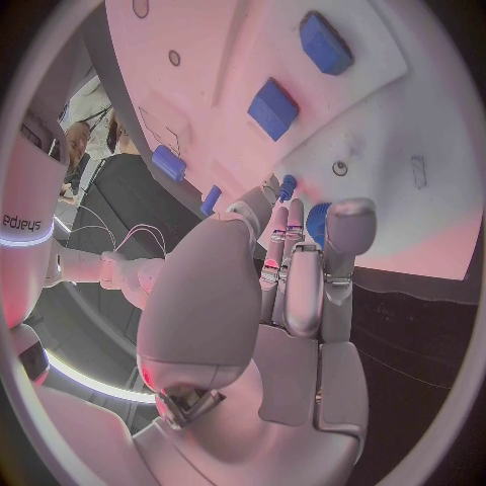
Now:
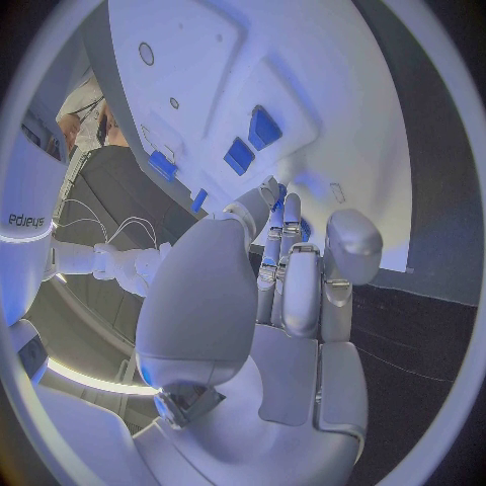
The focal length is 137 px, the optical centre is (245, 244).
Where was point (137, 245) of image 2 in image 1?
[148, 254]
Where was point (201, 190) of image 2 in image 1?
[214, 188]
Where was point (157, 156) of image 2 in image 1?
[162, 151]
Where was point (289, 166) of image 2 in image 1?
[351, 129]
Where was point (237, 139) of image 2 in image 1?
[270, 80]
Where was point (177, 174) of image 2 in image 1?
[186, 173]
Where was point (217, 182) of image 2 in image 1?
[234, 173]
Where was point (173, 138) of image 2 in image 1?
[176, 118]
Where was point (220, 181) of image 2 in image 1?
[238, 171]
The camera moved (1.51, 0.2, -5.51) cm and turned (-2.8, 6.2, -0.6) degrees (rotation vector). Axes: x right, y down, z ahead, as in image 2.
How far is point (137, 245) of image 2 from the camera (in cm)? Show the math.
In image 1: (148, 254)
Lens distortion: too large to triangulate
Estimated depth ≈ 104.1 cm
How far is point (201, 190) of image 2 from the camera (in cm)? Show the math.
In image 1: (214, 188)
Lens distortion: too large to triangulate
Estimated depth ≈ 24.1 cm
